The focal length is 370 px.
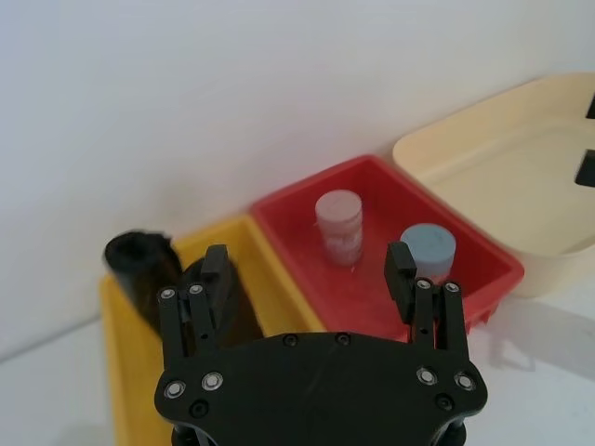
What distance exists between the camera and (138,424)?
310 millimetres

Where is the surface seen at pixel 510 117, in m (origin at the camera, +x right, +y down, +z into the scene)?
(0.335, -0.167, 0.568)

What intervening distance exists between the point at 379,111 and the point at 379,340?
1.321 ft

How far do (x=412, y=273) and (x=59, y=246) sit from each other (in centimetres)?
33.4

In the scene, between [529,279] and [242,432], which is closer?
[242,432]

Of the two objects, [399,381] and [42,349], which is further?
[42,349]

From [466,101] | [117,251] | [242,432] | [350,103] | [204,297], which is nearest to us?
[242,432]

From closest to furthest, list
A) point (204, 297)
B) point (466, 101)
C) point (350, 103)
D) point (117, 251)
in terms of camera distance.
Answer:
point (204, 297) → point (117, 251) → point (350, 103) → point (466, 101)

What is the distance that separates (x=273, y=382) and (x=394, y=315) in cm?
31.3

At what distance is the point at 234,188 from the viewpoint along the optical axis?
1.365ft

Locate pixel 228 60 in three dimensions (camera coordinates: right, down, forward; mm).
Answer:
(-64, -154, 343)

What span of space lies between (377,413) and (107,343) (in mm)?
325

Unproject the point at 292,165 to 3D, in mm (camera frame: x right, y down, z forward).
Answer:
(-5, -70, 442)

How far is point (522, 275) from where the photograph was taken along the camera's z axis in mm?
328

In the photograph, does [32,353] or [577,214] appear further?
[577,214]

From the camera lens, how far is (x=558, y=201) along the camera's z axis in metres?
0.491

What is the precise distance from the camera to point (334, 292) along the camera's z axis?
0.421 m

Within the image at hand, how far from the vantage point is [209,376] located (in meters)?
0.105

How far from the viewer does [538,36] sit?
527 millimetres

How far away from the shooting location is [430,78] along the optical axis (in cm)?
47.9

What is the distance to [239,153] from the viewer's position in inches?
15.63

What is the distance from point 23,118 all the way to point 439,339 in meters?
0.331

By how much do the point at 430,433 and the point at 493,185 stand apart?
522mm
